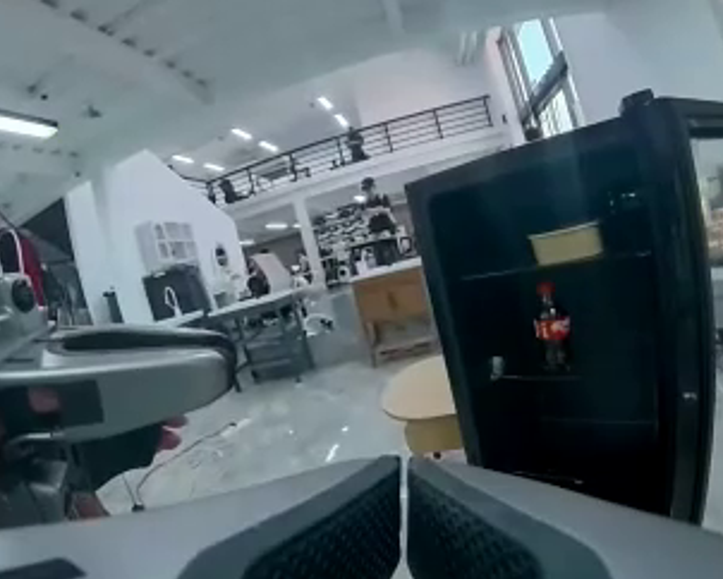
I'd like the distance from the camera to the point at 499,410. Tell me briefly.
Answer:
61 centimeters from the camera.
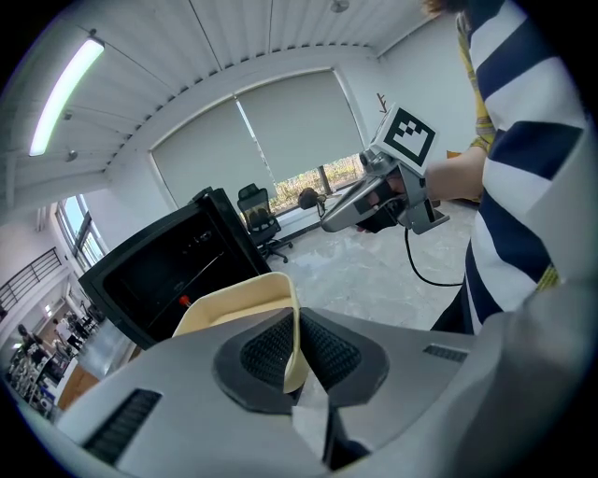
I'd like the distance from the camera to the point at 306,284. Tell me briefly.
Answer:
139 centimeters from the camera.
